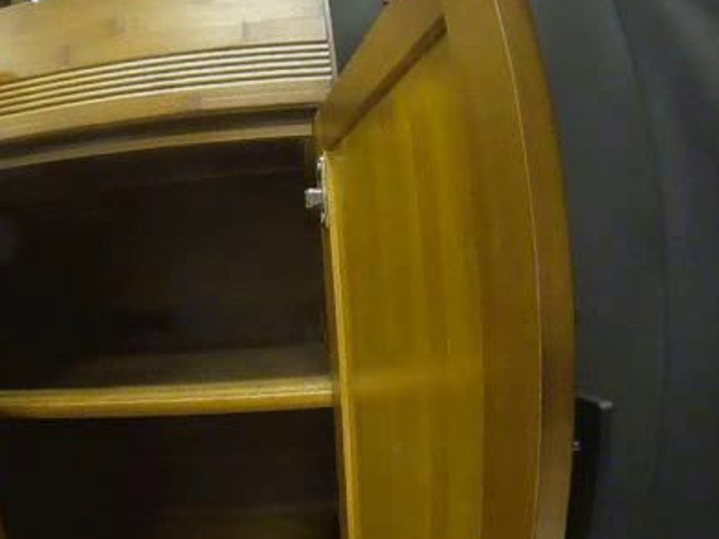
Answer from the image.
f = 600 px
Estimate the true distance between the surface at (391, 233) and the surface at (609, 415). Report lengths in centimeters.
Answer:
14.0 centimeters
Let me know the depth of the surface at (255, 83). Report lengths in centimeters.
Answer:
41.3 centimeters
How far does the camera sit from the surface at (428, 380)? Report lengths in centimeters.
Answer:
23.7 centimeters
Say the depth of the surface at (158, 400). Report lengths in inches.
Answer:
15.7 inches
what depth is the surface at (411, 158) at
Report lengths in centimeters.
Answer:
23.7 centimeters
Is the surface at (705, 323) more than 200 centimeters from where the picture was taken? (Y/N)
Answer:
N
